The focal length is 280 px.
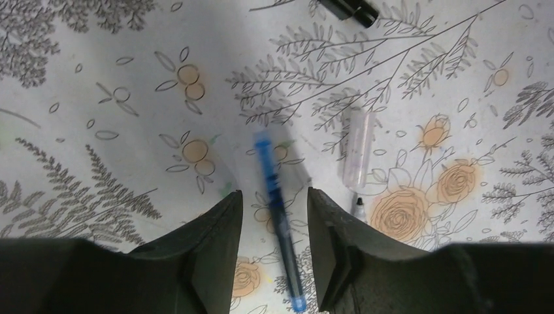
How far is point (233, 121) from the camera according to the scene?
14.0cm

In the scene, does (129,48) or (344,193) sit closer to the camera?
(129,48)

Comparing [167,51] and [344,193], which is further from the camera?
[344,193]

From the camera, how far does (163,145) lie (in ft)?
0.451

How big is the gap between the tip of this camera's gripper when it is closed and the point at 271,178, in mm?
9

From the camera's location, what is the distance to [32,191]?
0.438ft

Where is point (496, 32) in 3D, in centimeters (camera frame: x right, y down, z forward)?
(11.7, -6.8, 14.9)

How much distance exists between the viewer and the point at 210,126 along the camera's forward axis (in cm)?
13.8

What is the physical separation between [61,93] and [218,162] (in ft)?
0.247

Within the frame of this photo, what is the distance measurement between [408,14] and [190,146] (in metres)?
0.127

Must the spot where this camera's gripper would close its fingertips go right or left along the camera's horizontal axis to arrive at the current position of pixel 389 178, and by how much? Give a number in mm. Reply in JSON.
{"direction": "right", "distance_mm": 67}

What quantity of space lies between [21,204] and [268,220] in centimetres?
12.2

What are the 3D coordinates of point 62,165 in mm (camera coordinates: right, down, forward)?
(-103, 2, 132)

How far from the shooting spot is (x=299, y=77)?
13.8 centimetres

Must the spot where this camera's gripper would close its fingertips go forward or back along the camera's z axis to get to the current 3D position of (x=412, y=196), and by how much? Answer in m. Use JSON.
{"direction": "forward", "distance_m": 0.022}

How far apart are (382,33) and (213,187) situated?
11.6cm

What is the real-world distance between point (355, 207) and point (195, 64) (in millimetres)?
116

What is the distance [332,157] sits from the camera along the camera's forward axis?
15.4 centimetres

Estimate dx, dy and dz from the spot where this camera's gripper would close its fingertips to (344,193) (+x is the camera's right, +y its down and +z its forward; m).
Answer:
(0.040, 0.001, 0.013)

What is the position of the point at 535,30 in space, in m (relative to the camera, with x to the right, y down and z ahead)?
(0.140, -0.070, 0.152)

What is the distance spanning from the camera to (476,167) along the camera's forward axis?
0.173 metres

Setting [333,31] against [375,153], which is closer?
[333,31]

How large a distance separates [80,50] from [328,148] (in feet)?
0.406

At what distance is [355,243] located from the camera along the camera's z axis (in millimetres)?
76

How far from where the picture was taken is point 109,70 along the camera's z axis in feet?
0.406
